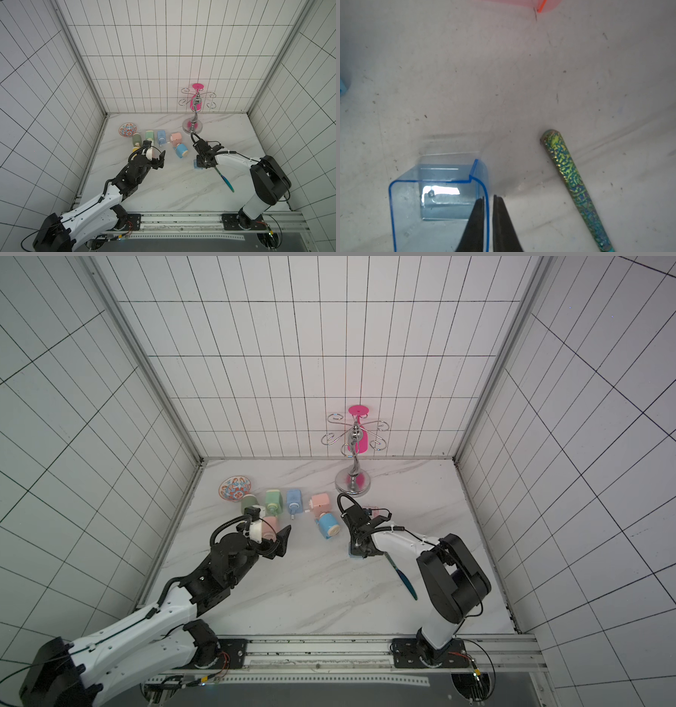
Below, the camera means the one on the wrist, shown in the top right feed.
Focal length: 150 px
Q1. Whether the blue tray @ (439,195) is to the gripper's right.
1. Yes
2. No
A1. 2.

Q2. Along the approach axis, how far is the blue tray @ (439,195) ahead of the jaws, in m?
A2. 0.015 metres

